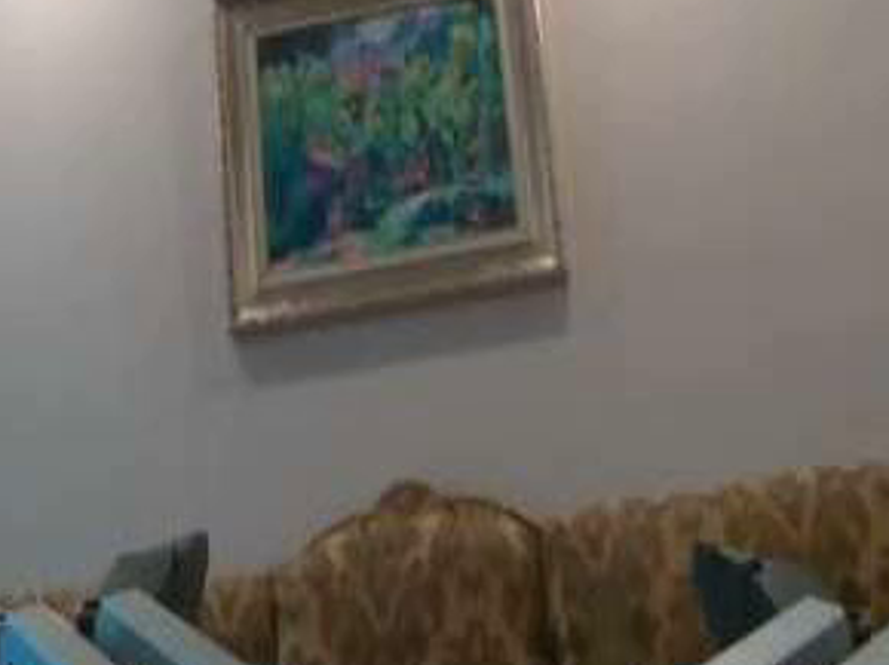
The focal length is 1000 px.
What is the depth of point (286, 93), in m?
2.43
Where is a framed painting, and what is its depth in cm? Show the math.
Pixel: (393, 133)
Opposite edges: (222, 155), (547, 114)
Size in pixels = √((547 − 222)² + (155 − 114)²) = 328 px
Actual size ≈ 78.2 cm
Distance = focal length × actual size ÷ size in pixels = 1000 × 78.2 ÷ 328 = 238.4 cm
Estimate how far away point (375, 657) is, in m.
1.87
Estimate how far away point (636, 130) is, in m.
2.32
